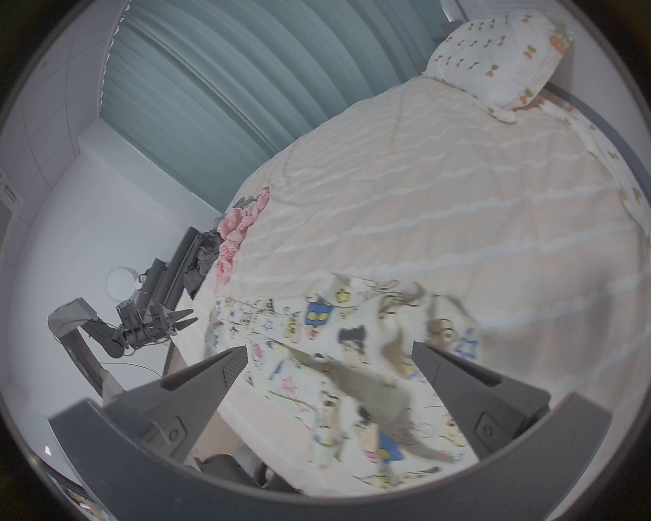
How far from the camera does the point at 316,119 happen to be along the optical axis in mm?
1146

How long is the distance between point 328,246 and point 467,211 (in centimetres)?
23.6

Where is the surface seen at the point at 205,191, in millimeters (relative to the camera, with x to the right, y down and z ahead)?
(-1700, -996, 2100)

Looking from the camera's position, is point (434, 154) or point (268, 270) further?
point (268, 270)

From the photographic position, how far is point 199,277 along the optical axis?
0.756 meters

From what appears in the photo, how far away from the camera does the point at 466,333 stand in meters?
0.142

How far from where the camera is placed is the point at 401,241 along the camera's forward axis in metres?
0.242

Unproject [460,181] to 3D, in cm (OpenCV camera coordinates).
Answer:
(21.3, -12.4, 21.8)

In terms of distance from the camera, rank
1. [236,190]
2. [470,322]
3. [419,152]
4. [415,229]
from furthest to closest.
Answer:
[236,190] → [419,152] → [415,229] → [470,322]

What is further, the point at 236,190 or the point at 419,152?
the point at 236,190

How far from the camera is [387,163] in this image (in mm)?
347

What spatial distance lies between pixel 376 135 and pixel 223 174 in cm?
202.4

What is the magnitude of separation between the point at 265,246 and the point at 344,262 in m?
0.294

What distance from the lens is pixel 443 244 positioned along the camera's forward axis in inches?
7.92

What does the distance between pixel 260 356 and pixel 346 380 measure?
0.570ft

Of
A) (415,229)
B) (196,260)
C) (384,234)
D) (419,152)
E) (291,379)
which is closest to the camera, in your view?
(291,379)

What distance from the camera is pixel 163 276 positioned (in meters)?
1.857

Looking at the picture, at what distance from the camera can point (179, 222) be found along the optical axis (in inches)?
81.42

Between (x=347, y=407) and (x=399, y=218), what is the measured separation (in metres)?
0.257

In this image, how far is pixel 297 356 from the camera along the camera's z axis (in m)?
0.229

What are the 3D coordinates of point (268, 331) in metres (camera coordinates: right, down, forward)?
(-0.104, 0.128, 0.300)

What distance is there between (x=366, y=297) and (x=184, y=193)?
9.834 ft

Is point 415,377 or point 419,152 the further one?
point 419,152
